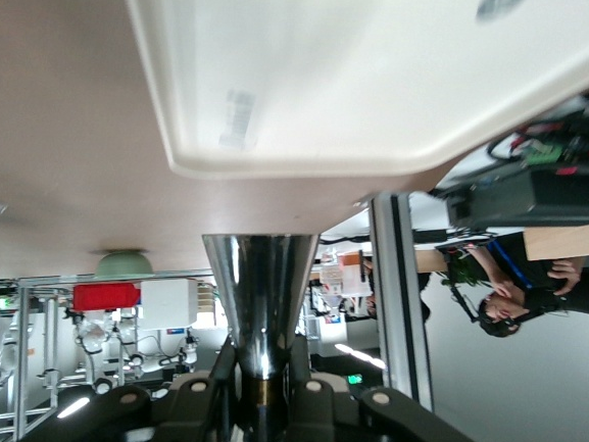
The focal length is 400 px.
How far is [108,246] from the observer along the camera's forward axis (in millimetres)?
800

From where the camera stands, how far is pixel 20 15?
14.8 centimetres

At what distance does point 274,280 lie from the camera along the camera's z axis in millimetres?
120

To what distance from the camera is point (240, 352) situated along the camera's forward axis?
0.131m

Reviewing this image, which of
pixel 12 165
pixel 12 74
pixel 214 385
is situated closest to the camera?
pixel 214 385

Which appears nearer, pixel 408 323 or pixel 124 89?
pixel 124 89

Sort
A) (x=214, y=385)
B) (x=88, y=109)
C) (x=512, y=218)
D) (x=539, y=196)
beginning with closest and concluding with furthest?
(x=214, y=385), (x=88, y=109), (x=539, y=196), (x=512, y=218)

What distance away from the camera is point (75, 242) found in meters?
0.705

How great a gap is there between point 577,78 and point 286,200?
33.0 centimetres

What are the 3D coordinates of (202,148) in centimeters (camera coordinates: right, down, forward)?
(-6.8, -5.3, 29.2)

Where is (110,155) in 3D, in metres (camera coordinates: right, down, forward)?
(-0.140, -0.050, 0.298)

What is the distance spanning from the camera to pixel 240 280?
121mm

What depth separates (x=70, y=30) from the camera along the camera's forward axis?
0.157 meters

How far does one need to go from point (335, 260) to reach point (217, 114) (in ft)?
4.174

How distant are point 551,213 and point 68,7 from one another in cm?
45.8

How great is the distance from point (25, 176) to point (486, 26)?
35.1cm

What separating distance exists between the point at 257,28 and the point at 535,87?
0.560 ft

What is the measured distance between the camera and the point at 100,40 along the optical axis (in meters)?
0.164

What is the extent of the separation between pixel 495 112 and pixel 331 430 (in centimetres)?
24.4

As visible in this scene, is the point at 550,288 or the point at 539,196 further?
the point at 550,288

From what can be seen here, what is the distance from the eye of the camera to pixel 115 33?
0.528 ft

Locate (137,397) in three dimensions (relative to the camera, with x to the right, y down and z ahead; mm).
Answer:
(-44, 50, 109)

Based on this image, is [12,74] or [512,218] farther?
[512,218]
